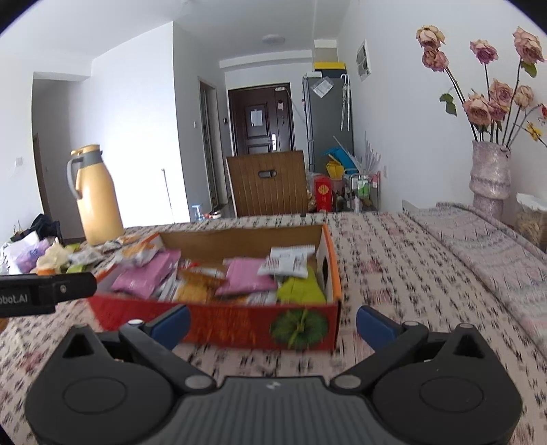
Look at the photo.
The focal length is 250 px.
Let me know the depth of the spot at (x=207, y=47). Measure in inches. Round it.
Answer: Approximately 116 in.
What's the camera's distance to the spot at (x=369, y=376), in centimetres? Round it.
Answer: The camera is 6 cm from the spot at (x=369, y=376).
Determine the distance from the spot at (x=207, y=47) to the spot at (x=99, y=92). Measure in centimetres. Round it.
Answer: Approximately 178 cm.
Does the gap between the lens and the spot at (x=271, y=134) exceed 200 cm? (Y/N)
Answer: Y
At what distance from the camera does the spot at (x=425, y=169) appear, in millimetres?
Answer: Depth: 1098 mm.
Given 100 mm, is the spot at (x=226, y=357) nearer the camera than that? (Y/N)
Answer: N
